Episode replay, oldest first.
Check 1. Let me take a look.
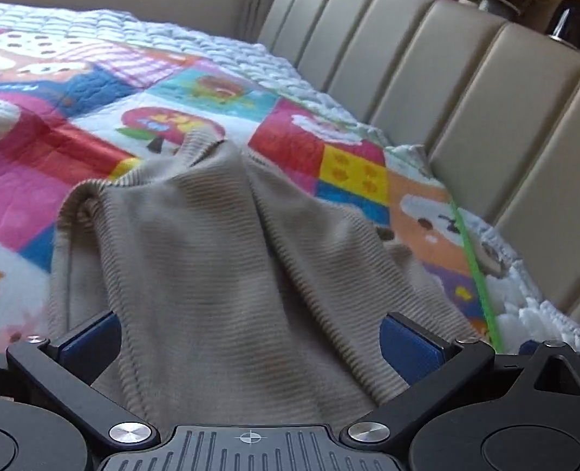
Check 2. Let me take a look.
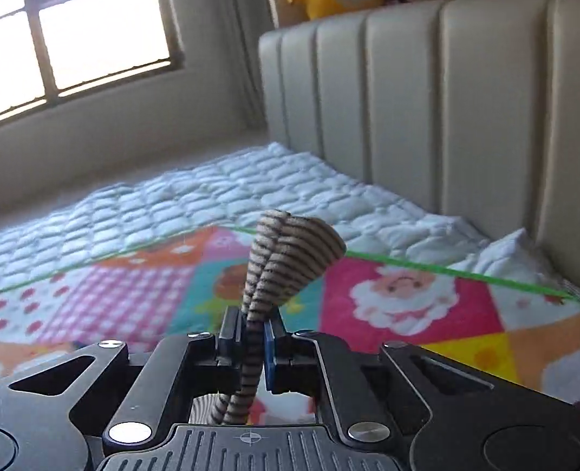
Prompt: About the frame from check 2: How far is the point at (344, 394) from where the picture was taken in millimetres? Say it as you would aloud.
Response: Seventy-five millimetres.

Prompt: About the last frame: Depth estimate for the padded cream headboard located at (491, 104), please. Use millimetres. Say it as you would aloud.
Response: Four hundred sixty-five millimetres.

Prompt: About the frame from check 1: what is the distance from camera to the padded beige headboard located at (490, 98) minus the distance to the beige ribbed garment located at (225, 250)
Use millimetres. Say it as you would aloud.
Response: Three hundred twenty-one millimetres.

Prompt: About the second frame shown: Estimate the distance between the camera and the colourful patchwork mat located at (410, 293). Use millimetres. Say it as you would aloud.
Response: Four hundred thirty-six millimetres.

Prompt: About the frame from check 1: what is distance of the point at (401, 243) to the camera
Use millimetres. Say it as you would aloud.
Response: Four hundred millimetres.

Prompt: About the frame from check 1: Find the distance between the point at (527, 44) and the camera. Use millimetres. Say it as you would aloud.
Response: Five hundred thirty-two millimetres.

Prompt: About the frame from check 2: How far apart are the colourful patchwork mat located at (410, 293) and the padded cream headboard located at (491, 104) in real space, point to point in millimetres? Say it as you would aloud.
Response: Two hundred sixty-nine millimetres.

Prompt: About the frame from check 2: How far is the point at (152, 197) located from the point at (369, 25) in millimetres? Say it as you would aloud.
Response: Six hundred twenty millimetres.

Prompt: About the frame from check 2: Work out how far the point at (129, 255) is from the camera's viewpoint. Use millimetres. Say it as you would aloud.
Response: Six hundred fifty-eight millimetres.

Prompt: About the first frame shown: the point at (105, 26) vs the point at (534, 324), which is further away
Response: The point at (105, 26).

